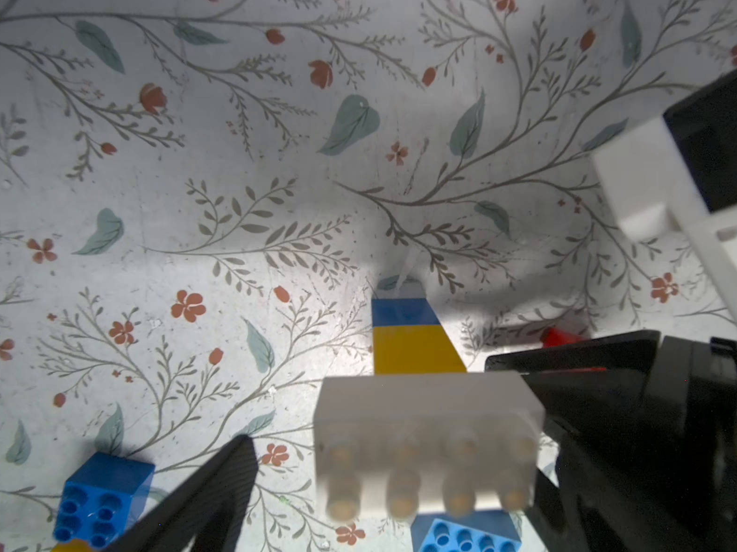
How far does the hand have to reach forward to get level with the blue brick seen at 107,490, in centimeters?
Around 3.4 centimeters forward.
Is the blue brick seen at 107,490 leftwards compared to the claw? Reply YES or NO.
YES
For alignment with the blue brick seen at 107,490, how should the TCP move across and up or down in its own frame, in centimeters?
It's 15.3 centimeters left and 7.9 centimeters down.
